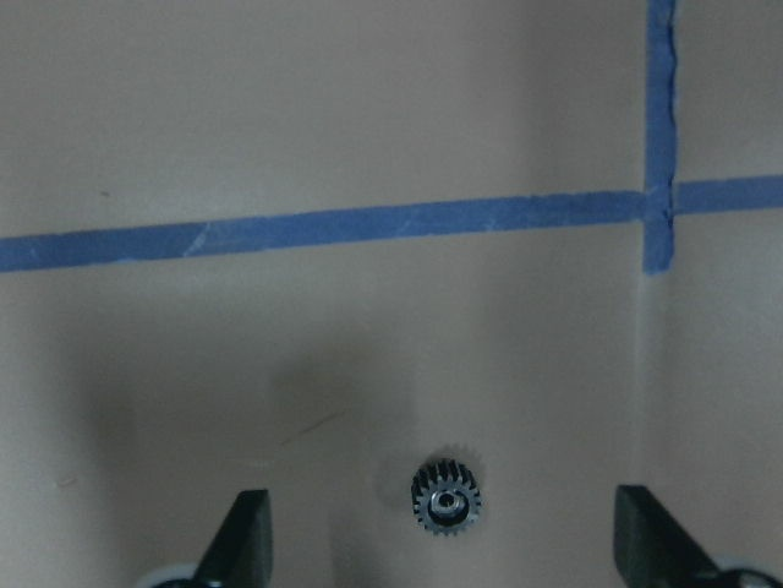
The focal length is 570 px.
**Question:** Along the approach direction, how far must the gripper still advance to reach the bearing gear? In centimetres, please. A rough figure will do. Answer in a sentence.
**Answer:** The approach-axis offset between the TCP and the bearing gear is 2 centimeters.

